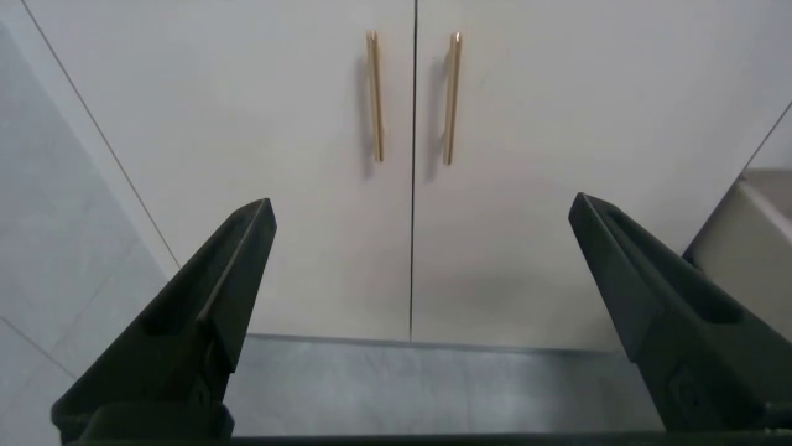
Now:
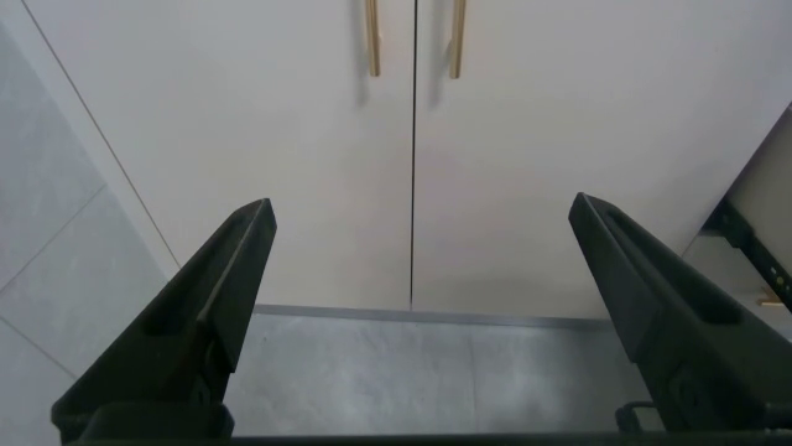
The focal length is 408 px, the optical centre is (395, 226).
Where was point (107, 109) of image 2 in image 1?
[144, 179]
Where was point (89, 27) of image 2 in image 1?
[134, 118]
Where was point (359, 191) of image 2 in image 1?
[365, 245]
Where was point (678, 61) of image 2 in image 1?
[643, 148]
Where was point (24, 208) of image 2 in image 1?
[74, 269]
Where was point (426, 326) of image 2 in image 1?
[425, 352]
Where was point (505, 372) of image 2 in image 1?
[497, 397]
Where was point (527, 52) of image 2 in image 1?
[512, 141]
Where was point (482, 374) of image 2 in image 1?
[475, 399]
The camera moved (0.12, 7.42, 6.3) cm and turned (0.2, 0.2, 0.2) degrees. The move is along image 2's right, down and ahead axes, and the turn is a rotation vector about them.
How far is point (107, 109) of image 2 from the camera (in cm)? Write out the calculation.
In image 1: (144, 179)
Lens distortion: small
With the camera's turn undone = (144, 179) rotated by (-0.2, -0.2, -0.2) degrees = (142, 181)
Shift in y = 181 - 109 = 72 px
Pixels from centre = 181 - 226 = -45 px
Depth = (focal length * move down - pixels from centre * move ahead) / shift = (408 * 7.42 - (-45) * 6.3) / 72 = (3027.36 - (-283.5)) / 72 = 3310.86 / 72 = 46.0 cm
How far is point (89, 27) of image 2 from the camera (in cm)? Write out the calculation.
In image 1: (134, 118)
Lens distortion: small
With the camera's turn undone = (134, 118) rotated by (-0.2, -0.2, -0.2) degrees = (132, 120)
Shift in y = 120 - 27 = 93 px
Pixels from centre = 120 - 226 = -106 px
Depth = (focal length * move down - pixels from centre * move ahead) / shift = (408 * 7.42 - (-106) * 6.3) / 93 = (3027.36 - (-667.8)) / 93 = 3695.16 / 93 = 39.7 cm
